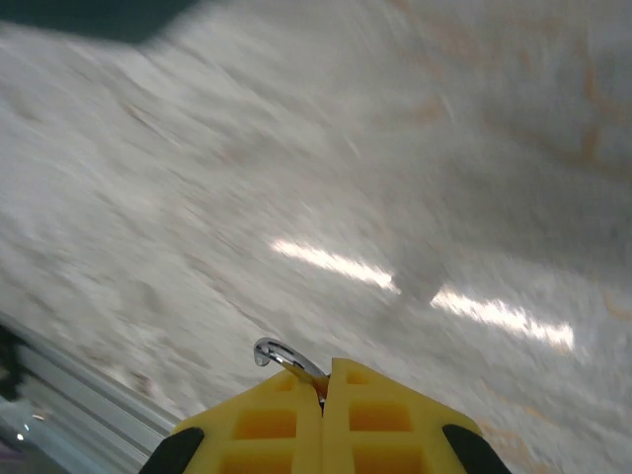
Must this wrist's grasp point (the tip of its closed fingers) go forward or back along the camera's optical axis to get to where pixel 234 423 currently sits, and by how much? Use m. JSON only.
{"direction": "back", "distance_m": 0.027}

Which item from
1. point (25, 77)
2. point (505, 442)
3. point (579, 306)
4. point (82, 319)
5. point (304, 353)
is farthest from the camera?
point (82, 319)

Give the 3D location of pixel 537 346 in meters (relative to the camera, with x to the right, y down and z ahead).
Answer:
(0.074, 0.037, 0.129)

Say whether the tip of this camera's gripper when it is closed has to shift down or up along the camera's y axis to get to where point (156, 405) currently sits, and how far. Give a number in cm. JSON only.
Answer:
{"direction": "down", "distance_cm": 7.2}

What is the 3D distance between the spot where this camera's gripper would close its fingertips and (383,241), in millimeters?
66

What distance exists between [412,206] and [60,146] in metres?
0.202

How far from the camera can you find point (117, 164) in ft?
0.658

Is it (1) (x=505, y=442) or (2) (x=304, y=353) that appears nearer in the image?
(1) (x=505, y=442)

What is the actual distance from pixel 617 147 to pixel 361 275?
0.090 metres

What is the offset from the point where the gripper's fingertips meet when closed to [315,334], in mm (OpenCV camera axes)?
(-2, 8, 78)

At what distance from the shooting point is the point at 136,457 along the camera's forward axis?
0.906ft

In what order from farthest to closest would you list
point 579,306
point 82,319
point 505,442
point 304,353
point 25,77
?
1. point 82,319
2. point 25,77
3. point 304,353
4. point 505,442
5. point 579,306

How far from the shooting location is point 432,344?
0.481 ft

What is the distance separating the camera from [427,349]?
0.148 m

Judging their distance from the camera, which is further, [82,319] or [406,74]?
[82,319]

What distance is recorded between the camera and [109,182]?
0.681ft

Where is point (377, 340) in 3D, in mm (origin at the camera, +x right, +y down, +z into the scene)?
(24, 42, 158)

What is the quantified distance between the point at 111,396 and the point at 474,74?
294 millimetres

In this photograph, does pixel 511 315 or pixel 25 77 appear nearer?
pixel 511 315

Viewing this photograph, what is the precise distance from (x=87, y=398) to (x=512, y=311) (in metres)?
0.302

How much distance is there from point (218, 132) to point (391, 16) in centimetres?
8.3

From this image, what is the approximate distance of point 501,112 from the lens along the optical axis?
0.116 metres

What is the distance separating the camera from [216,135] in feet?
0.545

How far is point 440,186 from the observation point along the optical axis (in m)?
0.130

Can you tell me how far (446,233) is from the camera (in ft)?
0.436

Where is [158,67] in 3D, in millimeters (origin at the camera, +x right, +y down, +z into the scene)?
(-71, -75, 171)

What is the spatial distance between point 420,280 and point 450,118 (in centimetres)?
5.8
